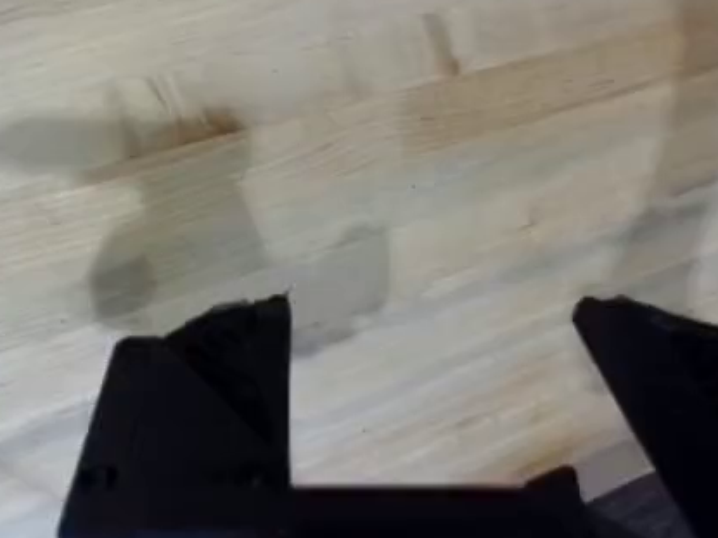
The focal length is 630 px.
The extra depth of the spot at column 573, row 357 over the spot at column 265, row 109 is 5 in.
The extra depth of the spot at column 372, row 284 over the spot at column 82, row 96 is 3 in.
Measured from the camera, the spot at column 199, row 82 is 15 in away.
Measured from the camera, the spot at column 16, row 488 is 15 in away.
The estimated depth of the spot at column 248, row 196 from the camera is 16 in.
